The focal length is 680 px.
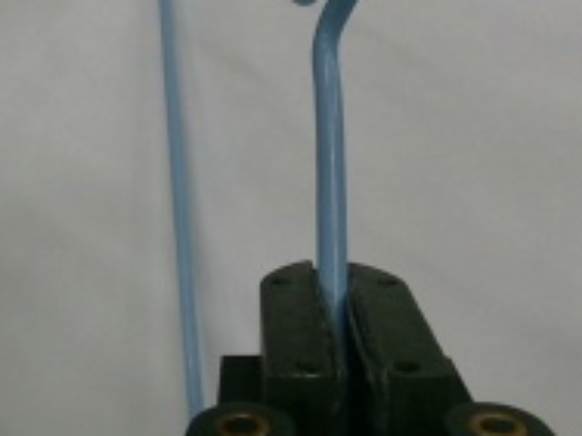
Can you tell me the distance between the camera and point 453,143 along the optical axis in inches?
8.69

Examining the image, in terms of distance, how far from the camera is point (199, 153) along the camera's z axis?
0.746 ft

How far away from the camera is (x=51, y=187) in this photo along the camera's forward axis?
0.23 m

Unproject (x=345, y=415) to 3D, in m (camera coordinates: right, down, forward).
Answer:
(0.007, 0.025, 0.083)

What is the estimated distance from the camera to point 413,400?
76 mm

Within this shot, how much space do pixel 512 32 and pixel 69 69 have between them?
0.531 ft

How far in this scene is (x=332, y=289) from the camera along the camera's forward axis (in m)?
0.10

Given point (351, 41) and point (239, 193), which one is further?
point (351, 41)

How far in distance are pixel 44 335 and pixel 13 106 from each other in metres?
0.10

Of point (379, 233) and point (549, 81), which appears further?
point (549, 81)

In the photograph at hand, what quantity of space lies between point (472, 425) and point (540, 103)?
0.586 ft

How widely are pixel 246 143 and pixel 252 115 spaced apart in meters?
0.01

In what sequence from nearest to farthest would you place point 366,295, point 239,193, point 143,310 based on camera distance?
point 366,295, point 143,310, point 239,193

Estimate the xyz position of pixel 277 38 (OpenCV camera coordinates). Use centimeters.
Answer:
(-0.5, -6.6, 25.5)

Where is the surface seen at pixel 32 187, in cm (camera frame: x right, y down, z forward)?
(-8.7, -1.0, 22.5)

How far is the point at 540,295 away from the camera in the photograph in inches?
7.43

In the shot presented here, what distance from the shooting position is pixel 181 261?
20.4cm

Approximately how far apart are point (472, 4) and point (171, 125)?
119 millimetres

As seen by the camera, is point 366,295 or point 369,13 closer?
point 366,295

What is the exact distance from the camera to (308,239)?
0.672ft

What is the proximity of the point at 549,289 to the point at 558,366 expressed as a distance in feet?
0.07

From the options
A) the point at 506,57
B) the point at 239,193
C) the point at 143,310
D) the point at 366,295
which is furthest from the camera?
the point at 506,57

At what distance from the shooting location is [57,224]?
0.708 ft
